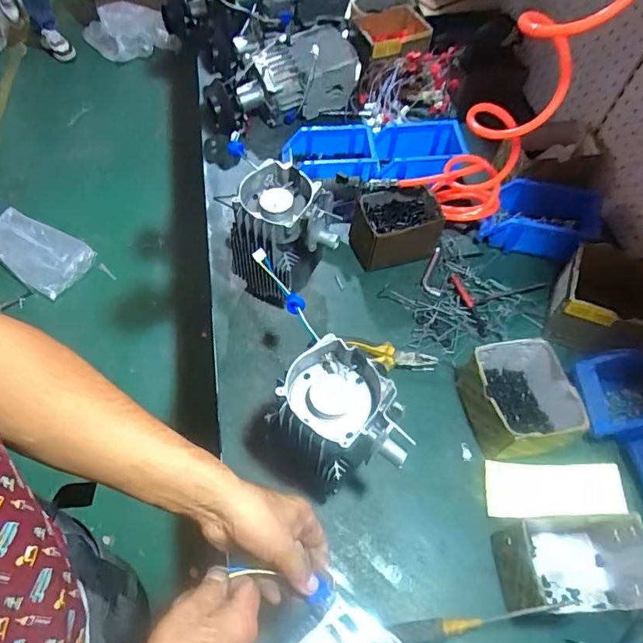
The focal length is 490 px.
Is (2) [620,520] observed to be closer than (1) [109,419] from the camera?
No

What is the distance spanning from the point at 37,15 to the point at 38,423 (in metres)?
2.606

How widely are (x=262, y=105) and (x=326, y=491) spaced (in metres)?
0.838

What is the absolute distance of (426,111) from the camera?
1.196 meters

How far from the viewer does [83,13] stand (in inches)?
91.61

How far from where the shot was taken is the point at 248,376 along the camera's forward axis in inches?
31.25

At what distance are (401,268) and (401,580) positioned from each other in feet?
1.749

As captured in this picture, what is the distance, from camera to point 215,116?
1066mm

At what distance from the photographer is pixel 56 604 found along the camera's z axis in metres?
0.295

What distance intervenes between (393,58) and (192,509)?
1.107 meters

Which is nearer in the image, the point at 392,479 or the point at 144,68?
the point at 392,479

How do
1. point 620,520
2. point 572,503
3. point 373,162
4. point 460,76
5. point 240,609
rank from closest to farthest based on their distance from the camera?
point 240,609
point 620,520
point 572,503
point 373,162
point 460,76

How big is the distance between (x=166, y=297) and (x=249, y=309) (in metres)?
1.062

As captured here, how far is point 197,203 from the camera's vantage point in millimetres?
2270

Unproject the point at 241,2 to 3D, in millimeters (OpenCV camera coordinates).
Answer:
(-174, -665, 1065)

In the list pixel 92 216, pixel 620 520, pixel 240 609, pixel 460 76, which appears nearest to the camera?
pixel 240 609

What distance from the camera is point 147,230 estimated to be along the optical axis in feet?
7.223

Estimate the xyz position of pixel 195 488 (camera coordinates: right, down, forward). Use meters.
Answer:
(-0.109, 0.145, 0.403)

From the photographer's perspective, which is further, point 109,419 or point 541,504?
point 541,504

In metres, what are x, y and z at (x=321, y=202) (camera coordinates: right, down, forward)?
(-0.003, -0.169, 0.725)

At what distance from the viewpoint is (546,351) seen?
2.447ft

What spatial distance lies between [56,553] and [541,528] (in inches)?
23.99

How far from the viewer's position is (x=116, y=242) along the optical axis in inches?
85.15
